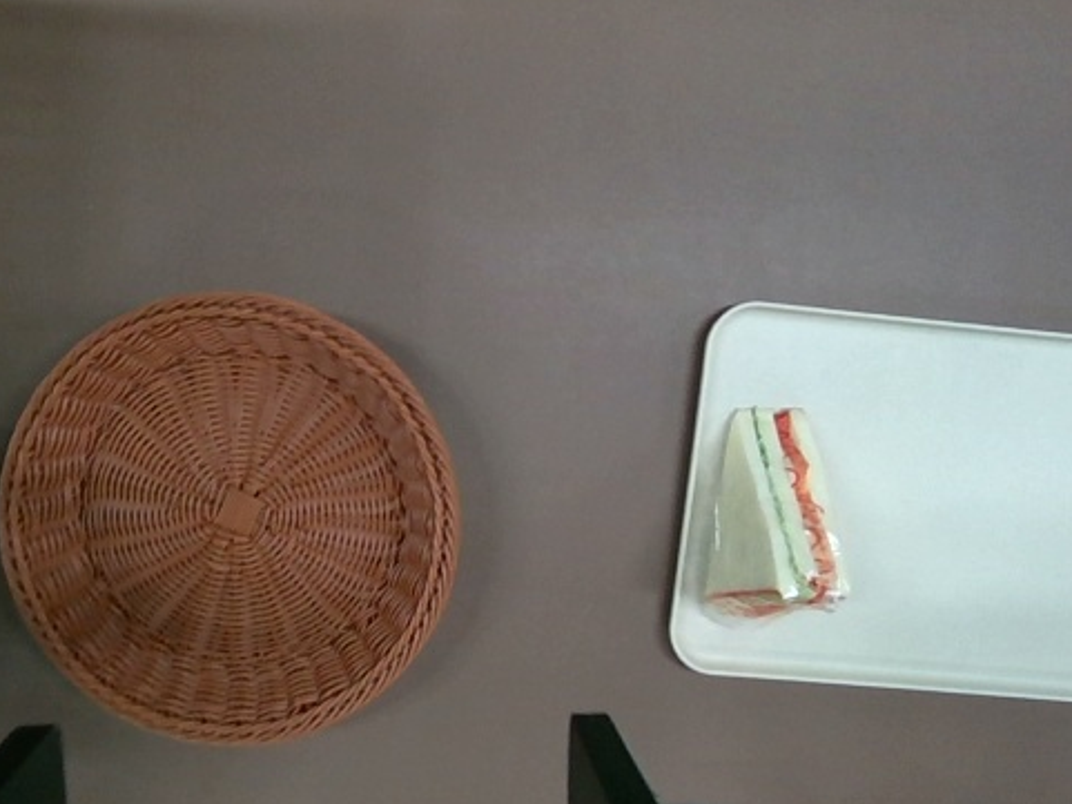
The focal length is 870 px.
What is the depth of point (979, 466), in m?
0.617
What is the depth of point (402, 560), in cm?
58.8
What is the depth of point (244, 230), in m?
0.584
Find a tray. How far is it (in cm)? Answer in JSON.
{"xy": [1017, 533], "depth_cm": 62.3}
